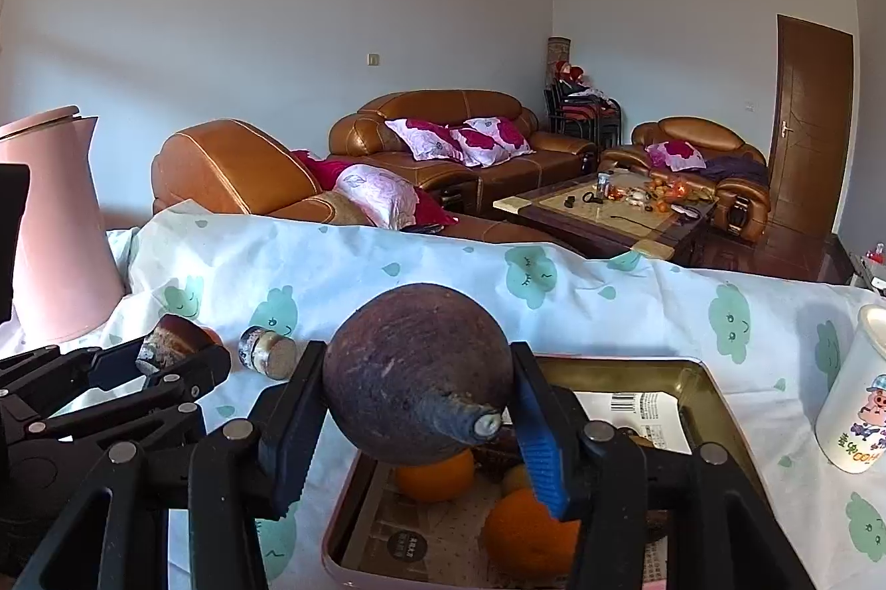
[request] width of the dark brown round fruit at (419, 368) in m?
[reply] 0.047
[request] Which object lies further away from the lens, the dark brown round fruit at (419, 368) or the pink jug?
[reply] pink jug
